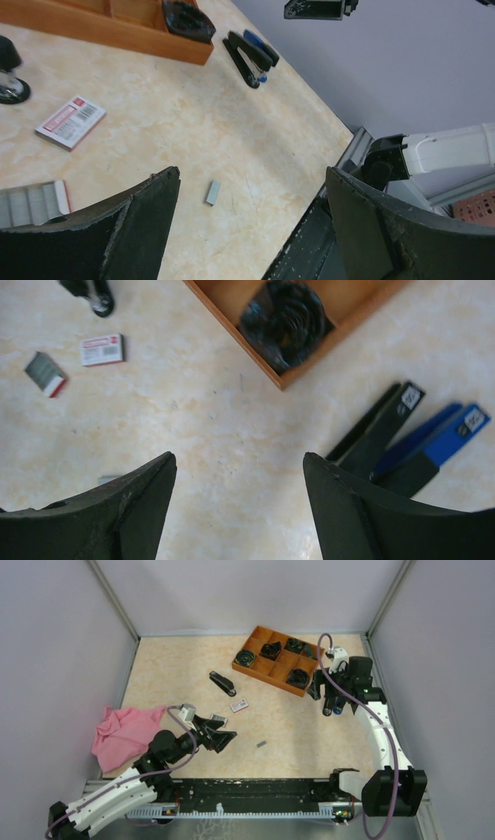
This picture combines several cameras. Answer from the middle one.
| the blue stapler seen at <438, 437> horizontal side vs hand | right |
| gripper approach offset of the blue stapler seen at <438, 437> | 0.064 m |
